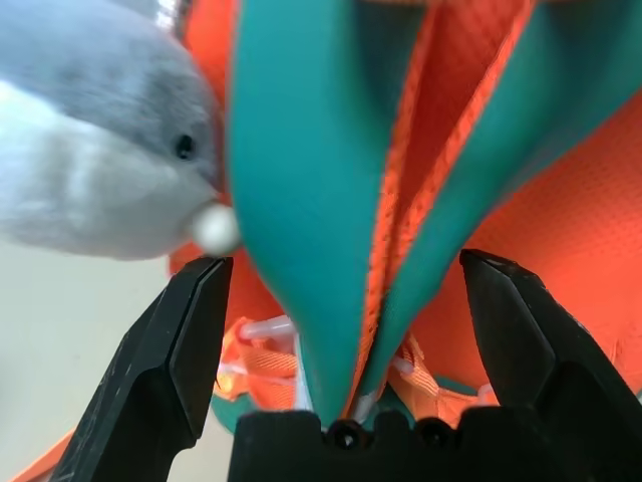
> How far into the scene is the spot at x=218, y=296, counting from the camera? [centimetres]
11.1
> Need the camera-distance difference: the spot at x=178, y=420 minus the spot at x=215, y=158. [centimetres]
-2.2
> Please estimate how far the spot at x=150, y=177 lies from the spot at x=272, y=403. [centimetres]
9.7
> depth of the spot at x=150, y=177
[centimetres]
9.2
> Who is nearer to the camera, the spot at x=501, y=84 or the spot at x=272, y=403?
spot at x=501, y=84
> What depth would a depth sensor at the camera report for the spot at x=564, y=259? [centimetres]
14.7
